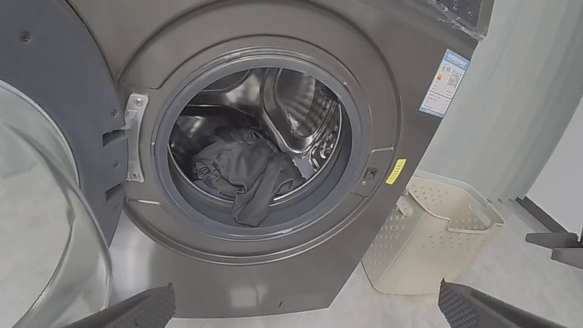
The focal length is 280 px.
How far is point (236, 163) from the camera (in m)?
0.525
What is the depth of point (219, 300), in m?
0.552
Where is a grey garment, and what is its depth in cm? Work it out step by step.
Pixel: (242, 164)
Edges: (222, 194), (272, 145)
Size in pixels = sqrt((272 - 222)^2 + (194 - 145)^2) = 70 px
Actual size ≈ 13.9 cm
Depth = focal length * actual size / size in pixels = 280 * 13.9 / 70 = 55.6 cm
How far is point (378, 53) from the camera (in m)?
0.375
